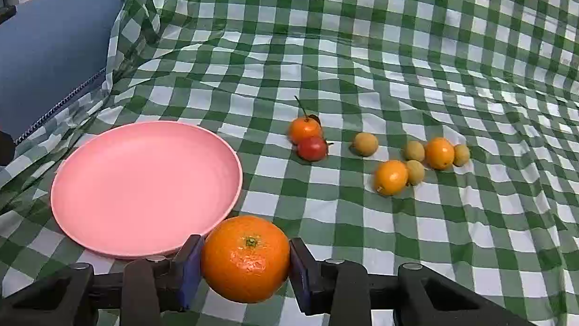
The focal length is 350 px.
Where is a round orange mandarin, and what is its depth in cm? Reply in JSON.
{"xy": [246, 259], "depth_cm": 11.8}
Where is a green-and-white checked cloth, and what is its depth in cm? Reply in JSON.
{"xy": [392, 12], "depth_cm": 58.2}
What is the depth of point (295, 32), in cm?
63.1
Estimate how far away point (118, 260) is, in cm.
28.8
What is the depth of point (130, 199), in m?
0.343
